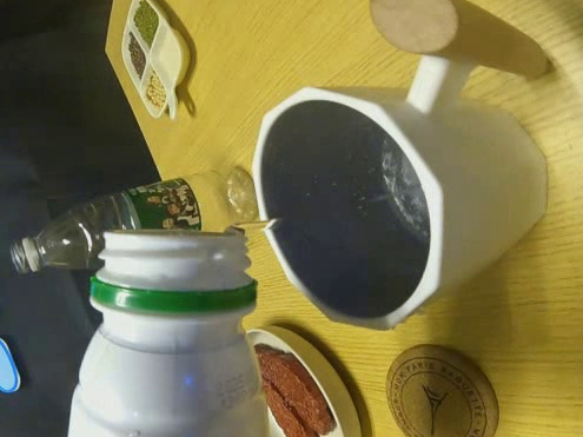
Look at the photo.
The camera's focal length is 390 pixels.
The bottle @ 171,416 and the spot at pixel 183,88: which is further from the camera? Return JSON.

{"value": "spot at pixel 183,88"}

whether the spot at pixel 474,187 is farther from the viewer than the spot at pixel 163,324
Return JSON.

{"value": true}

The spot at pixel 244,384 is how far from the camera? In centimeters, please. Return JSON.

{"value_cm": 8.6}

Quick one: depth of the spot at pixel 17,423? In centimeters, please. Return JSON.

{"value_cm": 41.4}

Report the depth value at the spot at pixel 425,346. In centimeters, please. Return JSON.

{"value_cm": 23.8}

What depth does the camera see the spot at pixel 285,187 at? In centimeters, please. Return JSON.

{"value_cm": 15.7}

